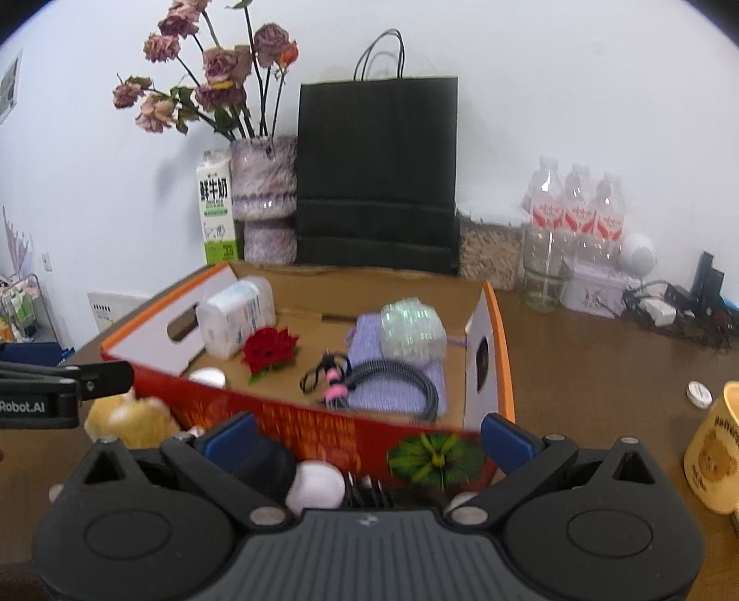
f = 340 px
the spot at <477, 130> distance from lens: 49cm
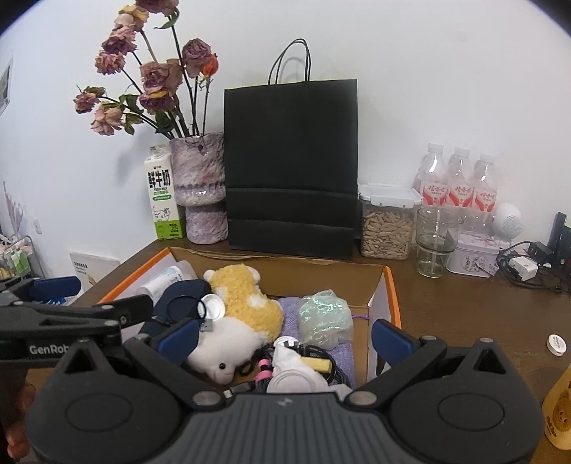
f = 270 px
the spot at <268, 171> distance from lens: 47cm
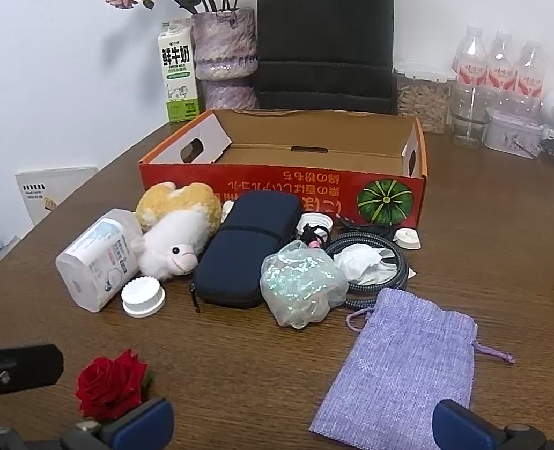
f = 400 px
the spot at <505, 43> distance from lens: 65cm
